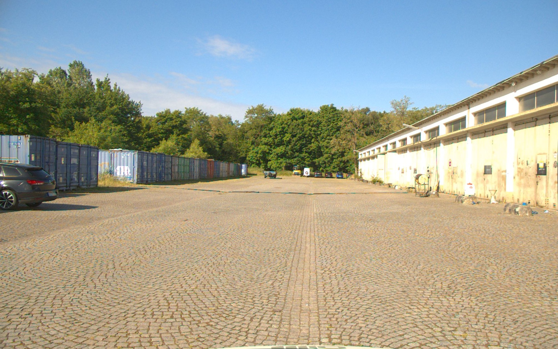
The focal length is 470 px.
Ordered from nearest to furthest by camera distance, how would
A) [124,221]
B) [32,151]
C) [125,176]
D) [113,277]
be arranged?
[113,277] → [124,221] → [32,151] → [125,176]

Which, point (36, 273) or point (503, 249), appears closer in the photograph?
point (36, 273)

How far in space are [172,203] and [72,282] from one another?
15589 millimetres

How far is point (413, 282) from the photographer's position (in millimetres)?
6458

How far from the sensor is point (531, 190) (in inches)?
810

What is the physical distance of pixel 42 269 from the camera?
6.66 metres

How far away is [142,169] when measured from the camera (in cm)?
3844

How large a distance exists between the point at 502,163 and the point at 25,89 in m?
53.8

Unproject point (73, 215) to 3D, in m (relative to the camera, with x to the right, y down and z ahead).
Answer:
(-6.39, 1.28, 14.29)

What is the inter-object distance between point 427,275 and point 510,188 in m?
17.8

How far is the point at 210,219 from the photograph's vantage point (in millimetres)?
13692

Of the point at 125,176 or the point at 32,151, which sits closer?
the point at 32,151

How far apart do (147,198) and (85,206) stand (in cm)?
582

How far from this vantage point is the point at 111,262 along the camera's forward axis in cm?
723

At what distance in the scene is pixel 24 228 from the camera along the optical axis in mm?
11324

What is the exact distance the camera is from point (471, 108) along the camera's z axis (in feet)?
92.1

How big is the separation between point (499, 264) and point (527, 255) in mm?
1209

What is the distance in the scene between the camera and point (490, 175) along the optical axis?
2530cm

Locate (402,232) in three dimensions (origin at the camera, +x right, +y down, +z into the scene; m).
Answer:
(2.94, 1.45, 11.66)

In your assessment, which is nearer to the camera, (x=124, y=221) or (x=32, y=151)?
(x=124, y=221)

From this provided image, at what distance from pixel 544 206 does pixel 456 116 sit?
12.6 m

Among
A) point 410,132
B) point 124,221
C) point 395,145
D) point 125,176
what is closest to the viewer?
point 124,221

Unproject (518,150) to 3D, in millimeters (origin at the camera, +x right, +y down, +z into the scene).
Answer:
(10956, -938, 21878)
